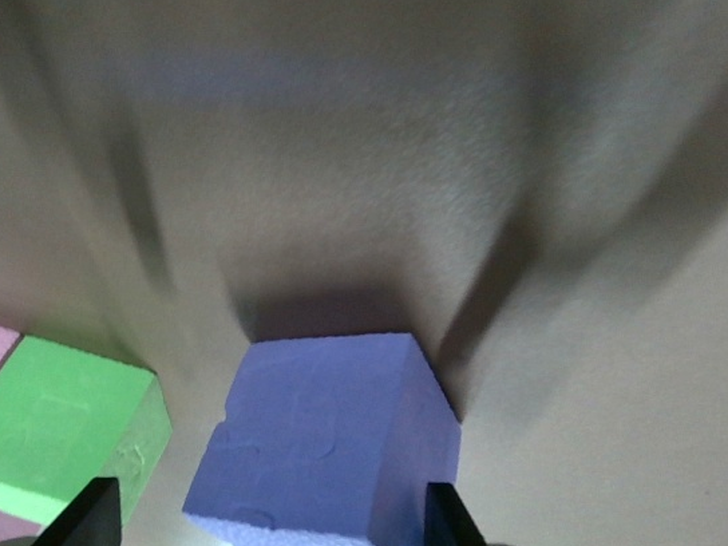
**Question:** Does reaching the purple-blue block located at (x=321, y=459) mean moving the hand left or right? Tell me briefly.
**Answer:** With the gripper as reference, the purple-blue block located at (x=321, y=459) sits to the right.

